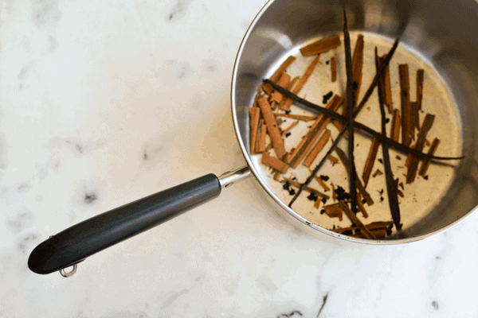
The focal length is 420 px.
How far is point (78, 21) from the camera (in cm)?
36.8
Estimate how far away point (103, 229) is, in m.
0.24
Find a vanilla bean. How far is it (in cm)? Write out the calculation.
Position in the image: (350, 112)
Endpoints: (343, 9), (354, 212)
Size in the image = √((354 − 343)² + (212 − 9)²) = 203 px
True size ≈ 17.5 cm
Depth = focal length × true size / size in the image = 420 × 17.5 / 203 = 36.2 cm
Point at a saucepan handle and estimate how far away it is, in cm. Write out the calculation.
Position in the image: (127, 222)
Endpoints: (28, 265), (248, 168)
Size in the image = √((248 − 28)² + (265 − 168)²) = 240 px
True size ≈ 14.2 cm
Depth = focal length × true size / size in the image = 420 × 14.2 / 240 = 24.9 cm
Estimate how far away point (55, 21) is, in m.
0.37
